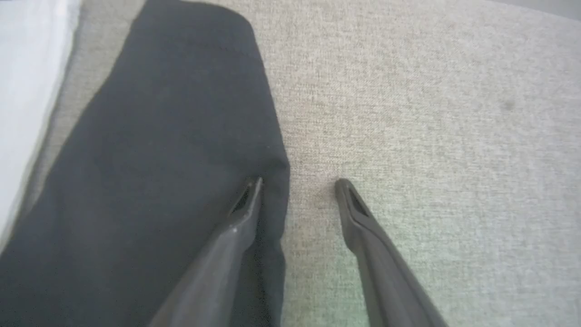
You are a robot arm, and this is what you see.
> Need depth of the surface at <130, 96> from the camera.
From where the picture was taken, the surface at <130, 96> is about 120 mm away.
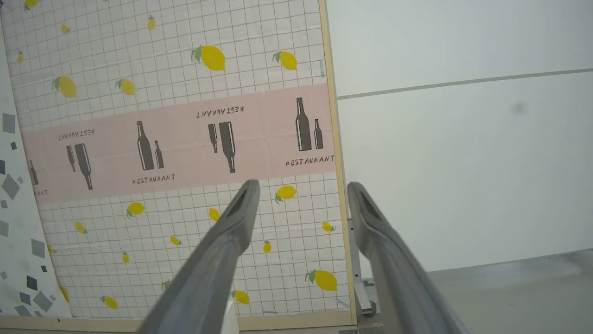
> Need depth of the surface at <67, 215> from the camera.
From where the picture was taken, the surface at <67, 215> is about 910 mm away.
